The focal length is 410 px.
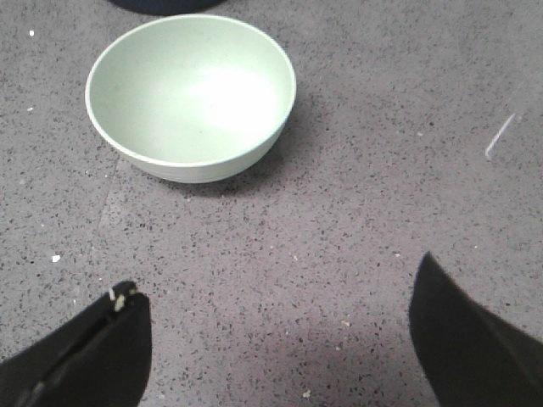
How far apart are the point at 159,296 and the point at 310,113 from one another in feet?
0.57

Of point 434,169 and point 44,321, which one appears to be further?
point 434,169

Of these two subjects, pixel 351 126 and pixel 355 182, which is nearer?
pixel 355 182

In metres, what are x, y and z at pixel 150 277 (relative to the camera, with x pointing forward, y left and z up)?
(0.255, 0.076, -0.051)

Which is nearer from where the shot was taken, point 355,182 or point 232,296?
point 232,296

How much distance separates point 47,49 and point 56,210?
0.527 ft

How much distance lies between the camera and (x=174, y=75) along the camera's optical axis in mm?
320

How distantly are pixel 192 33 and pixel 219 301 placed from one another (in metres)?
0.19

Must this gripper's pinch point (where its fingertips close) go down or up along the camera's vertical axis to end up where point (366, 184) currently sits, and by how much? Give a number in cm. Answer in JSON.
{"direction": "up", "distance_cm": 3.9}

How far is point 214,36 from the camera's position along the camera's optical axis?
30.9 centimetres

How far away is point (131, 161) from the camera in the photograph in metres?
0.25

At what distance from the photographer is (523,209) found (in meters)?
0.28

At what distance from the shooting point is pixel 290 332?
0.24 metres

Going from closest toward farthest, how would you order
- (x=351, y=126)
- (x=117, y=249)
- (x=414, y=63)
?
(x=117, y=249), (x=351, y=126), (x=414, y=63)

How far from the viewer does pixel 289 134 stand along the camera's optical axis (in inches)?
12.42

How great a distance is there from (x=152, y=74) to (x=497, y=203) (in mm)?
262

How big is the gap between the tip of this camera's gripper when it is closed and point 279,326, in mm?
132

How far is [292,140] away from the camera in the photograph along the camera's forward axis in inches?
12.28

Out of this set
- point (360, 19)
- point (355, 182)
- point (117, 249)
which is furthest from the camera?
point (360, 19)

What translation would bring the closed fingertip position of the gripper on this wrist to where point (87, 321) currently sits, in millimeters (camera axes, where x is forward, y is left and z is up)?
(-27, 41, 4)

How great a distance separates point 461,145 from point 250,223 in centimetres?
16.8

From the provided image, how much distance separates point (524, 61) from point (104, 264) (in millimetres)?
368

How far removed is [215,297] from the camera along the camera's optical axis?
250mm

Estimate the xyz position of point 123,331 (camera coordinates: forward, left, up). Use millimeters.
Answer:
(98, 35, -32)

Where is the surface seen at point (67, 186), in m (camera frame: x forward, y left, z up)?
(0.287, 0.142, 0.005)

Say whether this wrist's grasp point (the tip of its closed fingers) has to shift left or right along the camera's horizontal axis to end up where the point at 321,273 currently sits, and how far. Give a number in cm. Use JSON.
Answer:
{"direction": "right", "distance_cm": 2.9}

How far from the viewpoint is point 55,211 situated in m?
0.28
